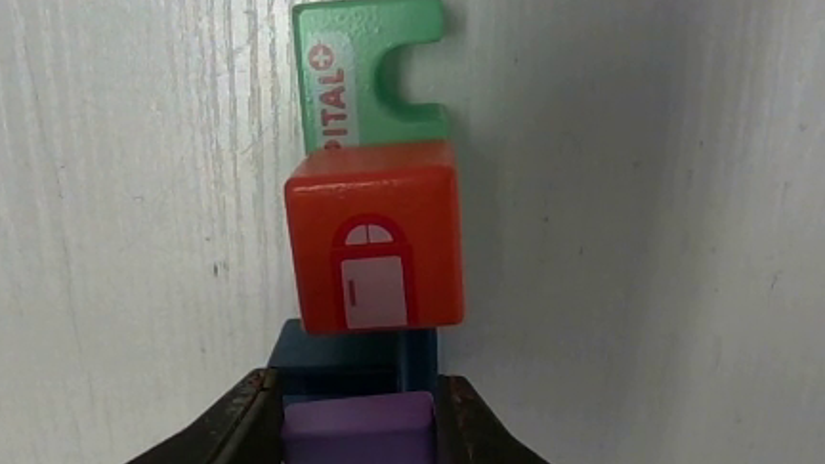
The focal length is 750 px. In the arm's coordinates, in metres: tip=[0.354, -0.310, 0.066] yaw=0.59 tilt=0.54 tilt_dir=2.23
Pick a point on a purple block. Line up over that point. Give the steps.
Purple block: pixel (359, 453)
Going straight down, the gripper lands at: (359, 391)
Gap right in the picture ≈ 0.001 m
Gap up in the picture ≈ -0.008 m
Picture right, in the arm's axes = (cos(yaw), sin(yaw)) = (cos(0.59), sin(0.59)) = (0.831, 0.556)
Picture up, in the arm's axes = (-sin(yaw), cos(yaw)) = (-0.556, 0.831)
Move = gap right * picture right + gap up * picture up = 0.001 * (0.831, 0.556) + (-0.008) * (-0.556, 0.831) = (0.005, -0.006) m
New position = tip + move = (0.354, -0.310) + (0.005, -0.006) = (0.359, -0.316) m
Distance to move = sqrt(0.005^2 + (-0.006)^2) = 0.008 m
Lined up before the move (within 0.02 m)? 0.008 < 0.02, so yes
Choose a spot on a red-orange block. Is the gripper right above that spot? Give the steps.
Red-orange block: pixel (373, 212)
Going straight down, the gripper lands at: (359, 391)
Gap right in the picture ≈ 0.004 m
Gap up in the picture ≈ 0.038 m
Picture right, in the arm's axes = (cos(yaw), sin(yaw)) = (cos(0.59), sin(0.59)) = (0.831, 0.556)
Picture up, in the arm's axes = (-sin(yaw), cos(yaw)) = (-0.556, 0.831)
Move = gap right * picture right + gap up * picture up = 0.004 * (0.831, 0.556) + 0.038 * (-0.556, 0.831) = (-0.018, 0.034) m
New position = tip + move = (0.354, -0.310) + (-0.018, 0.034) = (0.336, -0.276) m
Distance to move = sqrt((-0.018)^2 + 0.034^2) = 0.038 m
Lined up (within 0.02 m)? 0.038 >= 0.02, so no
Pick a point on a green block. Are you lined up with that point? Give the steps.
Green block: pixel (348, 41)
Going straight down, the gripper lands at: (359, 391)
Gap right in the picture ≈ -0.003 m
Gap up in the picture ≈ 0.066 m
Picture right, in the arm's axes = (cos(yaw), sin(yaw)) = (cos(0.59), sin(0.59)) = (0.831, 0.556)
Picture up, in the arm's axes = (-sin(yaw), cos(yaw)) = (-0.556, 0.831)
Move = gap right * picture right + gap up * picture up = -0.003 * (0.831, 0.556) + 0.066 * (-0.556, 0.831) = (-0.039, 0.053) m
New position = tip + move = (0.354, -0.310) + (-0.039, 0.053) = (0.315, -0.257) m
Distance to move = sqrt((-0.039)^2 + 0.053^2) = 0.066 m
Lined up (within 0.02 m)? 0.066 >= 0.02, so no
